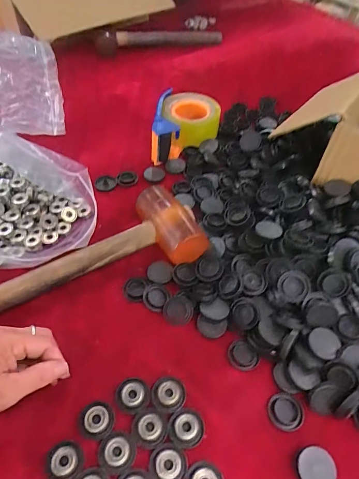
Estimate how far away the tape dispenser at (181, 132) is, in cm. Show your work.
Edge pixels: (165, 90), (165, 163)
True span ≈ 12.4 cm
Span in pixels = 163 − 90 = 73 px
Focal length ≈ 350 px
Distance from the camera = focal length × true span / span in pixels = 350 × 12.4 / 73 = 59.5 cm
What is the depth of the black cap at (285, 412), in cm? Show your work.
Edge pixels: (285, 393), (285, 432)
True span ≈ 3.7 cm
Span in pixels = 432 − 393 = 39 px
Distance from the camera = focal length × true span / span in pixels = 350 × 3.7 / 39 = 33.2 cm
